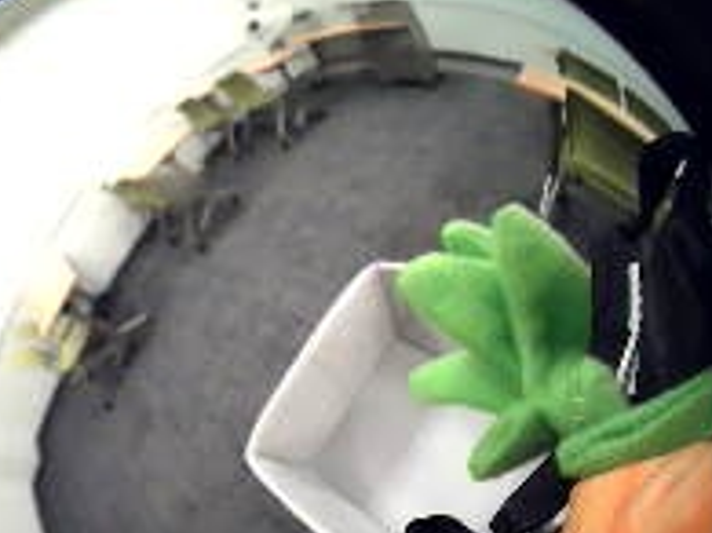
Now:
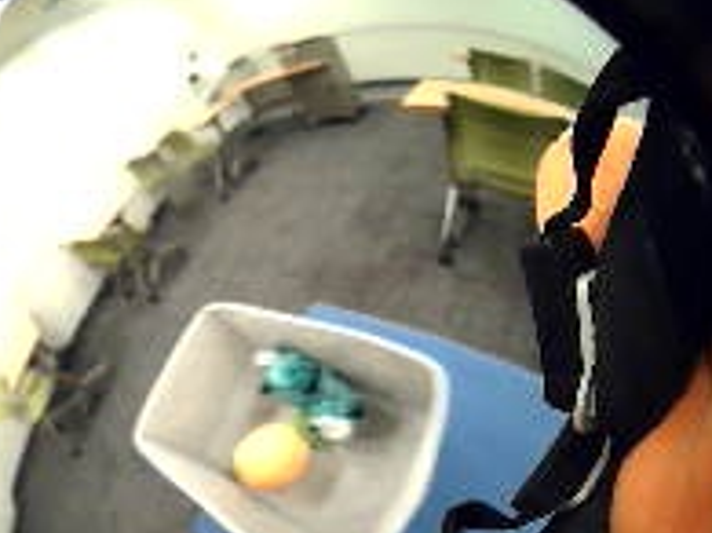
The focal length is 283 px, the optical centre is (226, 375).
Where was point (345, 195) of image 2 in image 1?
[423, 162]
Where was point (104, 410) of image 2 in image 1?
[139, 363]
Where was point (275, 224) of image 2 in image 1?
[343, 182]
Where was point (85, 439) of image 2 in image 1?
[117, 392]
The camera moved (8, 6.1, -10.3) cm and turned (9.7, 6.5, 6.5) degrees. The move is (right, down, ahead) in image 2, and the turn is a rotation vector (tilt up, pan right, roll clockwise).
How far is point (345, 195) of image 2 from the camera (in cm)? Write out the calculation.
Same point in image 1: (423, 162)
Lens distortion: too large to triangulate
Estimated depth ~ 164.8 cm
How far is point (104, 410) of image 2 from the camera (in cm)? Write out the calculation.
Same point in image 1: (139, 363)
Lens distortion: too large to triangulate
Estimated depth ~ 197.3 cm
